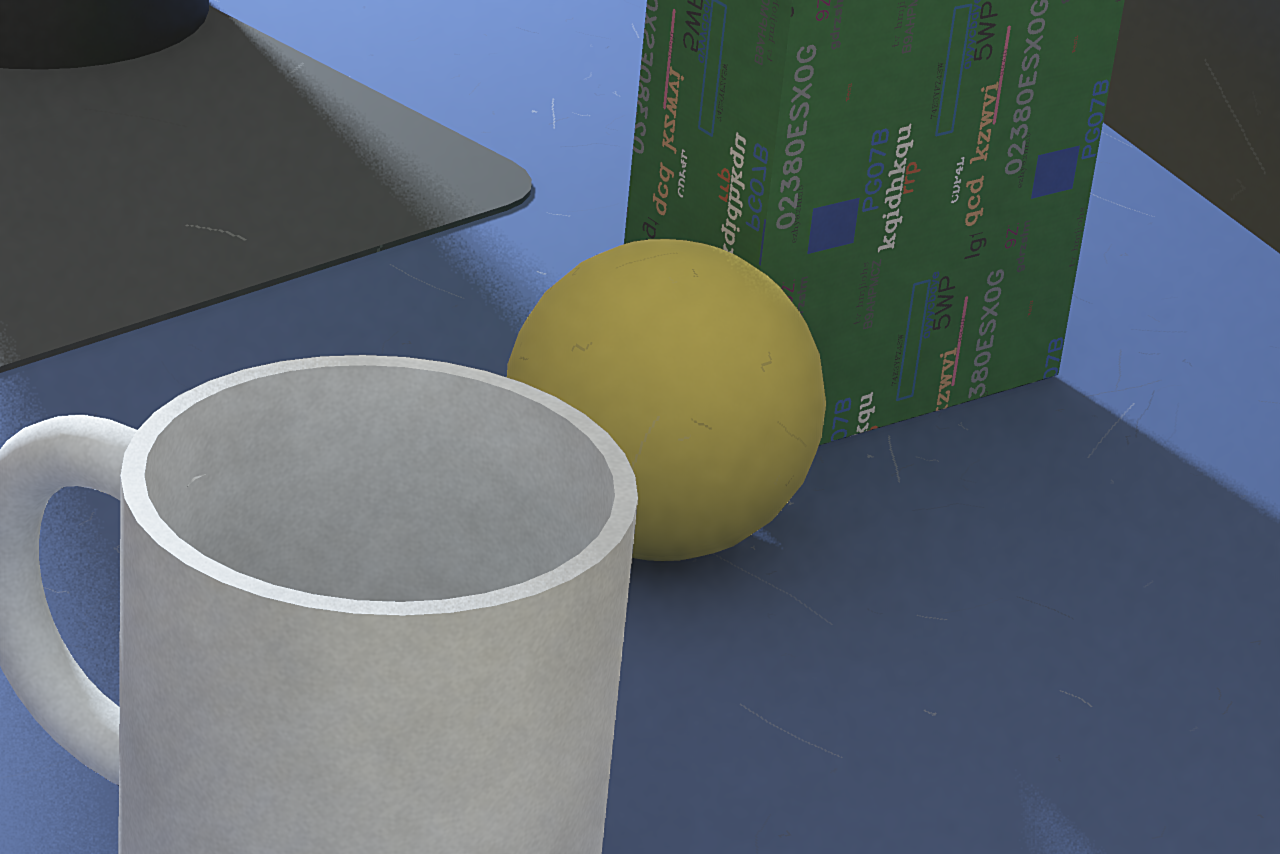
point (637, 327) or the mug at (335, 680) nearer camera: the mug at (335, 680)
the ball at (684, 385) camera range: 0.500 metres
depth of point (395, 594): 0.435 metres
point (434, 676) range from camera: 0.367 metres
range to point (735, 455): 0.505 metres
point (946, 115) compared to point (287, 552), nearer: point (287, 552)
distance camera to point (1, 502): 0.424 metres
